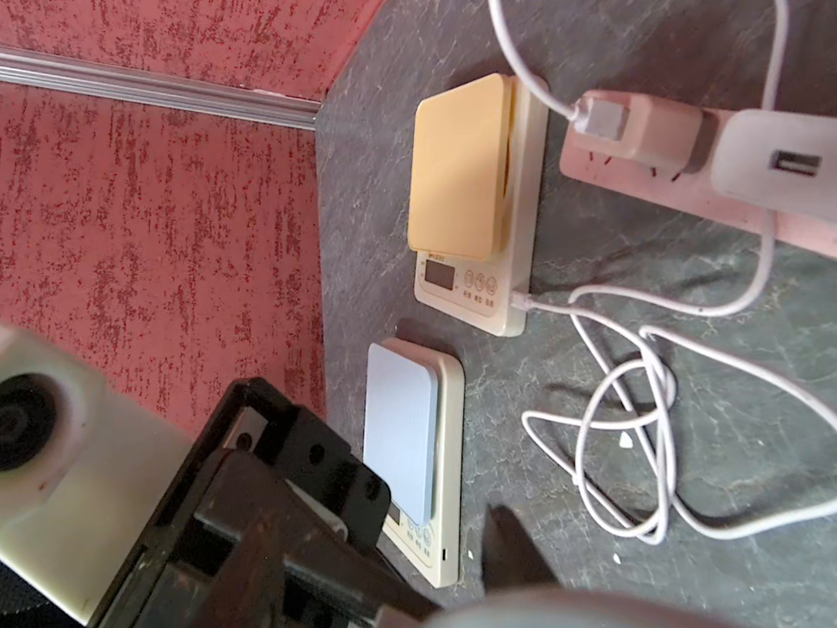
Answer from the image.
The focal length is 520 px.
**Question:** what's the side-to-side gap from the fingers to the blue-topped scale at pixel x=404, y=432
**Answer:** right: 1.0 inches

**Question:** Please say whether the yellow-topped scale at pixel x=468, y=176 lies to the right of the robot's hand. Return a boolean.
**Answer:** true

**Question:** Would the hand remain short of the yellow-topped scale at pixel x=468, y=176 following a 5 inches forward move along its axis? Return a boolean.
**Answer:** true

